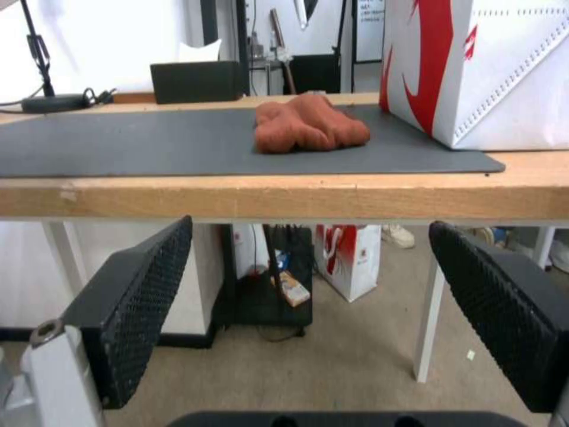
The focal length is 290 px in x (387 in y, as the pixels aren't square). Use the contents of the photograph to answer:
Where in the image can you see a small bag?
(347,258)

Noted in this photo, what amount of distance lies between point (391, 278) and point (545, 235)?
2.141 feet

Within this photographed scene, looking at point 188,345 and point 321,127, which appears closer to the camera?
point 321,127

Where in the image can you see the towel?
[309, 124]

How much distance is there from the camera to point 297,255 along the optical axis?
62.13 inches

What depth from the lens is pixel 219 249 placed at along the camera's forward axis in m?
1.33

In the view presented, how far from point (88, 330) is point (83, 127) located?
1.882ft

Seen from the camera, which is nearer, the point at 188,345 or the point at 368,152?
the point at 368,152

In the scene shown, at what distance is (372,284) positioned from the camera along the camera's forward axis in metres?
1.47

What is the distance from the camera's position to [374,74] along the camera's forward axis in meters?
2.51

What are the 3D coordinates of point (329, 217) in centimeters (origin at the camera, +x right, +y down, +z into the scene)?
(3.7, 0.0, 24.7)

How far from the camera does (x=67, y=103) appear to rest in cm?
74.4

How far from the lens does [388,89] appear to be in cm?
47.8

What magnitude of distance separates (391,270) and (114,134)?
1.43 m

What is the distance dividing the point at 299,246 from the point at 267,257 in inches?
11.92

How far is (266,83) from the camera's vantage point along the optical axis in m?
2.02

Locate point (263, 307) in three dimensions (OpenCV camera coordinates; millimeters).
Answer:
(-96, 299, 1272)

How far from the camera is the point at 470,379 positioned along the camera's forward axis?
3.455 ft

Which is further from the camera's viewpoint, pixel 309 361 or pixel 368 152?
pixel 309 361

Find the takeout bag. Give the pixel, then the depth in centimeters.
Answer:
(492, 64), 27.5 centimeters
